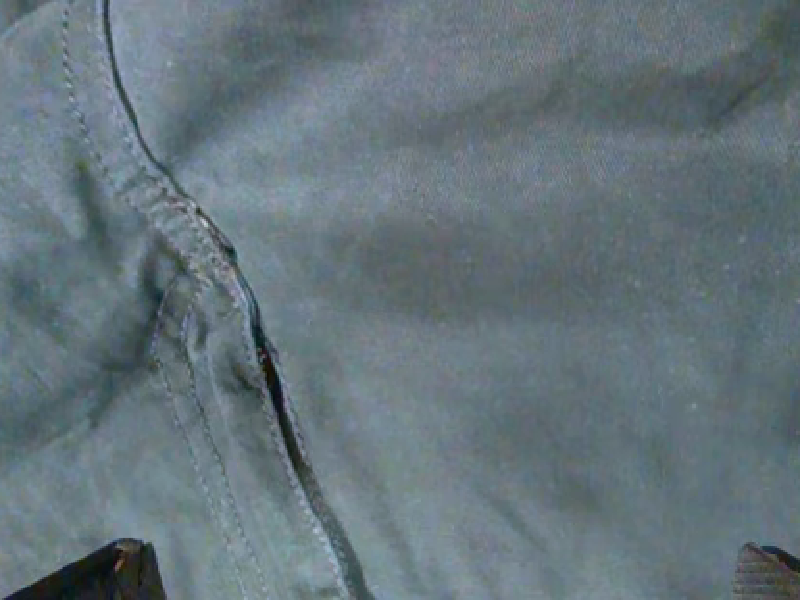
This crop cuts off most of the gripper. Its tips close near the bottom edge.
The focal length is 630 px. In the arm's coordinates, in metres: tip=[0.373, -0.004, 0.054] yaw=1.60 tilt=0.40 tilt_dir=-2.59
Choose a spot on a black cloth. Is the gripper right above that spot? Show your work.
Black cloth: pixel (449, 308)
Going straight down, the gripper lands at: (500, 460)
Offset right in the picture: about -0.014 m
Offset up in the picture: about 0.037 m
Picture right, in the arm's axes = (cos(yaw), sin(yaw)) = (cos(1.60), sin(1.60)) = (-0.029, 1.000)
Picture up, in the arm's axes = (-sin(yaw), cos(yaw)) = (-1.000, -0.029)
Move = offset right * picture right + offset up * picture up = -0.014 * (-0.029, 1.000) + 0.037 * (-1.000, -0.029) = (-0.037, -0.015) m
Goal = tip + move = (0.373, -0.004) + (-0.037, -0.015) = (0.336, -0.019) m
Length of the move = sqrt((-0.037)^2 + (-0.015)^2) = 0.040 m
Lined up (within 0.02 m)? 0.040 >= 0.02, so no
